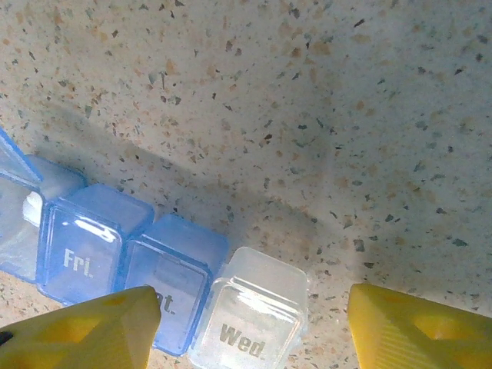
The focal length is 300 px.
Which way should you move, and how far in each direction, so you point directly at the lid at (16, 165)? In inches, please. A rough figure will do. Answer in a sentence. Adjust 3 in left and 1 in up.
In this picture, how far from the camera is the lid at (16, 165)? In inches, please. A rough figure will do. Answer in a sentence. The camera is 4 in from the lid at (16, 165).
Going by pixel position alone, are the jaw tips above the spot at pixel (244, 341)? Yes.
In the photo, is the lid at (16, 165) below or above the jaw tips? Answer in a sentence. The lid at (16, 165) appears above the jaw tips in the photo.
